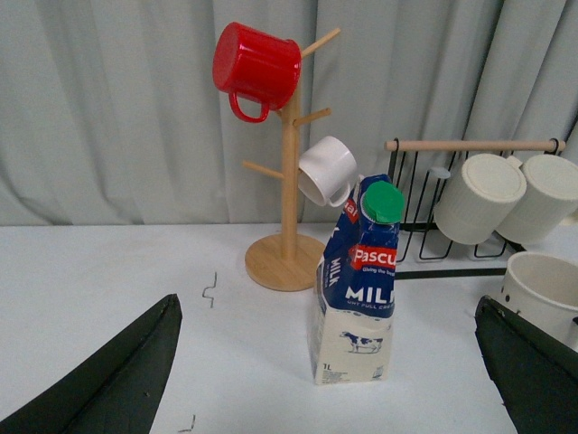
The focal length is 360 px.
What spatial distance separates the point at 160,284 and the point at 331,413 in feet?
0.917

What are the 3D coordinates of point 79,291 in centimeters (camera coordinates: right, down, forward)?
(-27.7, 9.1, 47.3)

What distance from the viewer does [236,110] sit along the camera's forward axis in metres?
0.363

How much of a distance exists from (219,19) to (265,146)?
16.9cm

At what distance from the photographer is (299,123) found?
0.402 meters

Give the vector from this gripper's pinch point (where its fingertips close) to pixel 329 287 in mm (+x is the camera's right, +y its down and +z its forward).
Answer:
(26, 35, 211)

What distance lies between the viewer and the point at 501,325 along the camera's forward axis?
89 millimetres

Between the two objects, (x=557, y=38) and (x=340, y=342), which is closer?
(x=340, y=342)

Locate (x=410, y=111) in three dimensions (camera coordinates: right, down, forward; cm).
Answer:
(17.5, -15.9, 51.7)

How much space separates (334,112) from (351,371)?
1.077ft

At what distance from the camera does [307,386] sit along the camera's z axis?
14.16 inches

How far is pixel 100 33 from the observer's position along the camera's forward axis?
419 millimetres

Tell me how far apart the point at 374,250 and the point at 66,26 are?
44.6 centimetres

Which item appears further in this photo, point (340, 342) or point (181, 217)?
point (181, 217)

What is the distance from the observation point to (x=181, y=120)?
0.495m

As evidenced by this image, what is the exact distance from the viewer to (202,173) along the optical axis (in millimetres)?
546

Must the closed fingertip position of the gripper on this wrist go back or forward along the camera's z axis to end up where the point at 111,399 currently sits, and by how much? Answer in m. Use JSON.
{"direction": "back", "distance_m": 0.034}

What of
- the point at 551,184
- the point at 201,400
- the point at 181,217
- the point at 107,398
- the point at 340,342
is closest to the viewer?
the point at 107,398

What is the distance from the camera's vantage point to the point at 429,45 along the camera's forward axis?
46.5cm

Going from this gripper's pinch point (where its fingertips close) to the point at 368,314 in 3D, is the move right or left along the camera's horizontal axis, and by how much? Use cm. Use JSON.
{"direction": "right", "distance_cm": 5.5}

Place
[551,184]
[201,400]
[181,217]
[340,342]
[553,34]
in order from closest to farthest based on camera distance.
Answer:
[340,342], [201,400], [551,184], [553,34], [181,217]

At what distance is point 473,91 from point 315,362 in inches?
17.17

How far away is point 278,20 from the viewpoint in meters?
0.428

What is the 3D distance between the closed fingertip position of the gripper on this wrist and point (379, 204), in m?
0.175

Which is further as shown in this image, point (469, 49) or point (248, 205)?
point (248, 205)

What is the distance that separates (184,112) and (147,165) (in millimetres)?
100

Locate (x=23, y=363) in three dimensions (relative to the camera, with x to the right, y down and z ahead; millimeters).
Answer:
(-280, 148, 377)
